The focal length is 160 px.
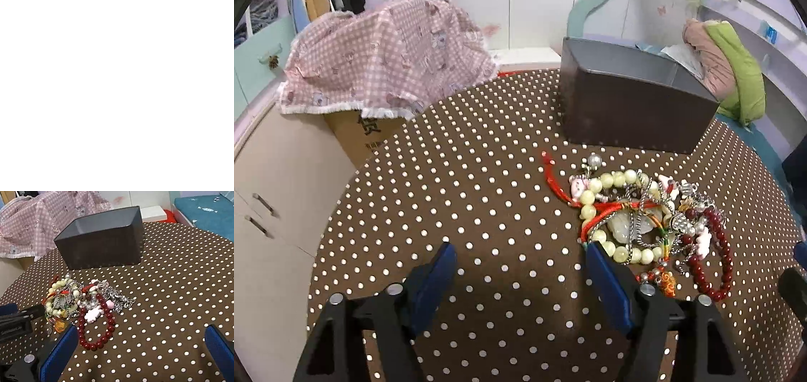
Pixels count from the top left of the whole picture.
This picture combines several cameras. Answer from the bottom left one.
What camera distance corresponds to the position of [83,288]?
0.226 metres

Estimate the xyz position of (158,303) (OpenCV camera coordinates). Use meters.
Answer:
(0.050, 0.021, 0.183)

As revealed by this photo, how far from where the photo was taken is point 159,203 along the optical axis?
132.6cm

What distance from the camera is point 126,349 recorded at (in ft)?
0.509

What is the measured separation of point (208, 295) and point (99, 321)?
0.453 feet

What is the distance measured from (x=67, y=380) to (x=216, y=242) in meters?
0.311

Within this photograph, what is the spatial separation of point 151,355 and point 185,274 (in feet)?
0.398

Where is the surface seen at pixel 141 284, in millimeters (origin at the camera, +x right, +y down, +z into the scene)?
(34, -3, 214)

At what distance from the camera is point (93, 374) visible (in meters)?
0.143

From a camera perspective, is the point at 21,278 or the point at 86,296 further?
the point at 21,278

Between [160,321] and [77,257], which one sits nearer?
[160,321]

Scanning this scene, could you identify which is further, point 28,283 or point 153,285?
point 28,283

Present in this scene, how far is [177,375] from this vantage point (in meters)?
0.118

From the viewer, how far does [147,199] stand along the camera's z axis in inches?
51.67

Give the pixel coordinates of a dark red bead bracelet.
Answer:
[96,335]

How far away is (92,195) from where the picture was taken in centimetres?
106.4

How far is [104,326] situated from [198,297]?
0.117 metres

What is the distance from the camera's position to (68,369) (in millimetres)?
155
